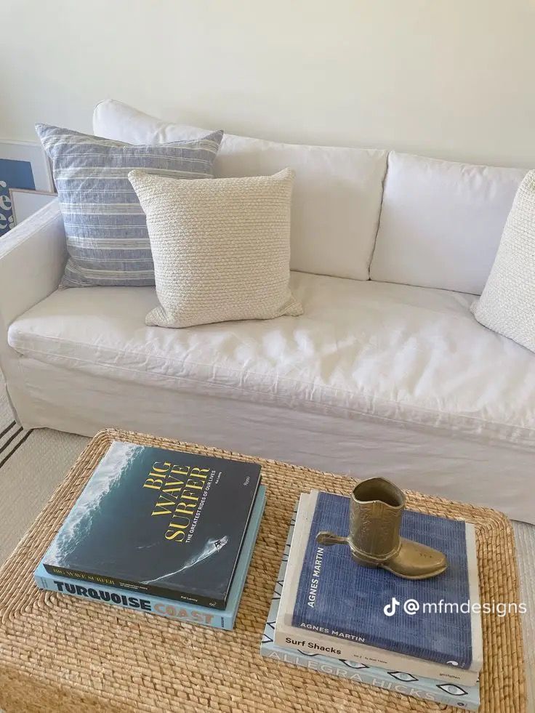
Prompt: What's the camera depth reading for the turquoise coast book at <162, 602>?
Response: Approx. 1.72 metres.

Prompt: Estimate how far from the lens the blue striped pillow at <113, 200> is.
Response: Approx. 2.45 metres.

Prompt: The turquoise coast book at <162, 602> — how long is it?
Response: Approx. 0.37 metres.

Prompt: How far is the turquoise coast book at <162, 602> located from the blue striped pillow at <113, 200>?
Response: Approx. 1.14 metres.

